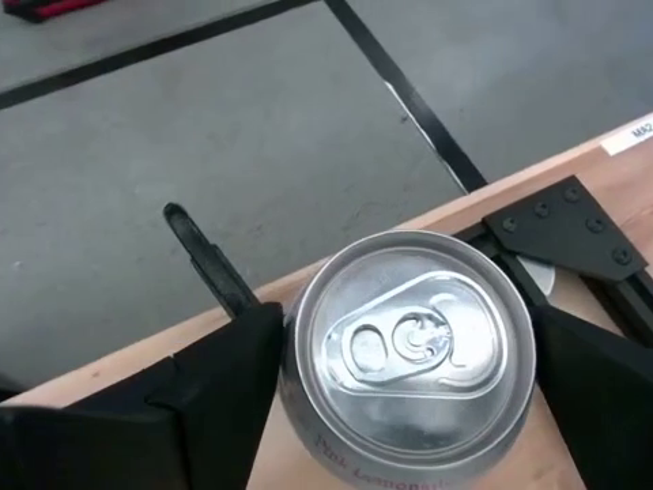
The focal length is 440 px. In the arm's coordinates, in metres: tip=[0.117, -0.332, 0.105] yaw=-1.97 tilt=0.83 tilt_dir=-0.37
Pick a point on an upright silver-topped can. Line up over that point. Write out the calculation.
Upright silver-topped can: at (411, 339)
Where the gripper would land: (409, 322)
Gap right in the image ≈ 0.000 m
Gap up in the image ≈ -0.007 m
Image right, in the arm's axes = (cos(yaw), sin(yaw)) = (cos(-1.97), sin(-1.97)) = (-0.389, -0.921)
Image up, in the arm's axes = (-sin(yaw), cos(yaw)) = (0.921, -0.389)
Move = gap right × image right + gap up × image up = 0.000 × (-0.389, -0.921) + (-0.007) × (0.921, -0.389) = (-0.006, 0.003) m
New position = tip + move = (0.117, -0.332) + (-0.006, 0.003) = (0.111, -0.329) m
Distance to move = √((-0.006)² + 0.003²) = 0.007 m
Lined up before the move (within 0.02 m)? 0.007 < 0.02, so yes
